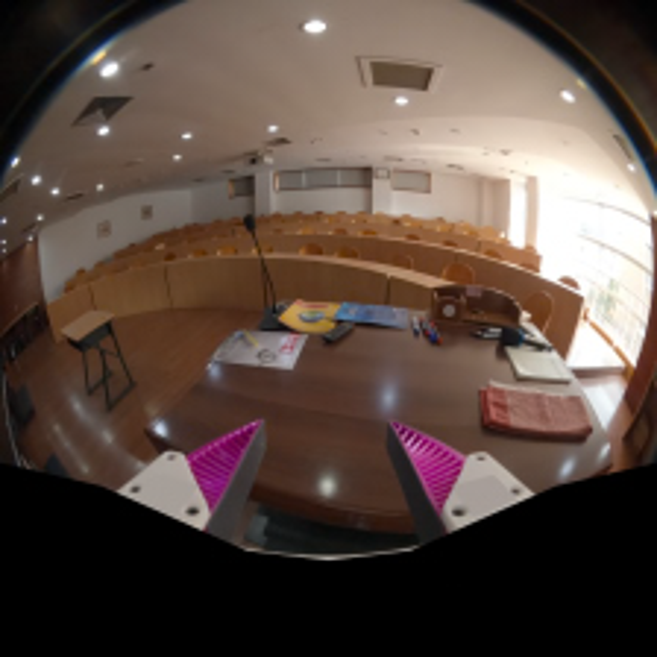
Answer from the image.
(1) From this vantage point, how far off is the spot at pixel x=500, y=283? Round it. Don't use digits.
Solution: two hundred forty-one centimetres
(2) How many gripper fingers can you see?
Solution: There are two gripper fingers.
(3) I'm trying to figure out if the spot at pixel x=294, y=236 or the dark wooden table located at x=353, y=397 is closer to the camera. Which?
Solution: the dark wooden table located at x=353, y=397
(4) Check which of the spot at pixel x=174, y=291 and the reddish folded towel located at x=535, y=412 is farther from the camera.
Solution: the spot at pixel x=174, y=291
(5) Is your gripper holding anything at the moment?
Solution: No, the gripper is open and empty.
(6) Now find how far the reddish folded towel located at x=535, y=412 is from the dark wooden table located at x=353, y=397. Round it. Don't use digits.
Solution: forty-eight centimetres
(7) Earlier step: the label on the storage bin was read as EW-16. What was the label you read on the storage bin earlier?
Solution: It was EW-16.
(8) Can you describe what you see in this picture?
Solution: A gripper with two magenta-lined fingers is over a dark wooden desk with papers, pens, a wooden organizer and a folded cloth, facing curved rows of seats in a bright lecture hall.
